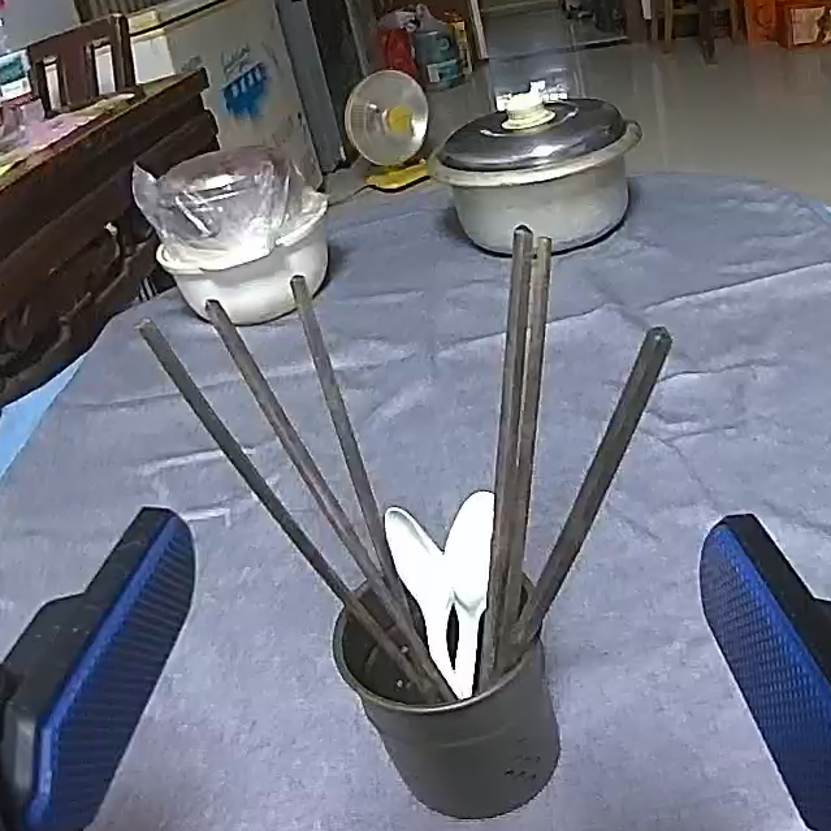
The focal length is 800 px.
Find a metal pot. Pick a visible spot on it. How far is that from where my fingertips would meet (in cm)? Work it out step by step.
Where the fingertips would meet: pixel (447, 522), depth ~ 12.9 cm
Metal pot: pixel (539, 163), depth ~ 72.7 cm
Forward = object depth - fingertip depth = 72.7 - 12.9 = 59.8 cm
Right of the fingertips ~ 9.0 cm
Down from the fingertips ~ -16.5 cm
Total distance = sqrt(forward**2 + right**2 + down**2) = sqrt(59.8**2 + 9.0**2 + (-16.5)**2) = 62.7 cm
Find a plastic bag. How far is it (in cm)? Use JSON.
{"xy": [220, 210], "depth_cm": 72.0}
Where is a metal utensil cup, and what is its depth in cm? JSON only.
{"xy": [480, 754], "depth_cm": 26.7}
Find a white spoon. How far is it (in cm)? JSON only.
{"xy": [423, 574], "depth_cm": 30.5}
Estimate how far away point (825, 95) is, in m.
2.997
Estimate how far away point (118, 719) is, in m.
0.089
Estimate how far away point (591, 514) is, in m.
0.226
